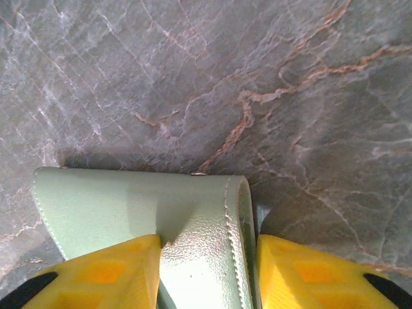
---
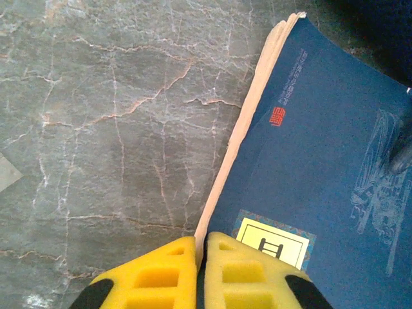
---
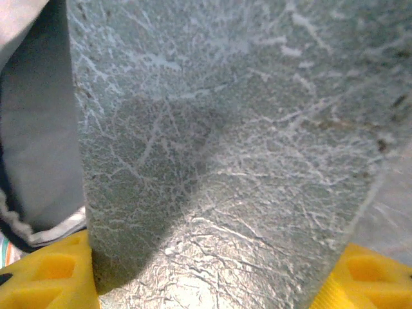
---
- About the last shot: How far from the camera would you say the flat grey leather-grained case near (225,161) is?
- 6.0cm
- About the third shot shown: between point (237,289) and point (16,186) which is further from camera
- point (16,186)
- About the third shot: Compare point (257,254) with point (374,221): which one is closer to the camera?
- point (257,254)
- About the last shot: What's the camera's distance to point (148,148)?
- 6.3cm
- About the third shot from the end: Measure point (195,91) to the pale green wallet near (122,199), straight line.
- 5.2cm
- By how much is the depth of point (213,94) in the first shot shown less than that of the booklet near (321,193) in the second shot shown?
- 2.3cm
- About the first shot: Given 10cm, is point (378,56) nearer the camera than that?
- yes
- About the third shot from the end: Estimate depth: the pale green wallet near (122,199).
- 10.0cm
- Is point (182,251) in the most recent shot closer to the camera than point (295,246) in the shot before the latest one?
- yes
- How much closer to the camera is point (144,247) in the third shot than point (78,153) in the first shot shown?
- 4.6cm
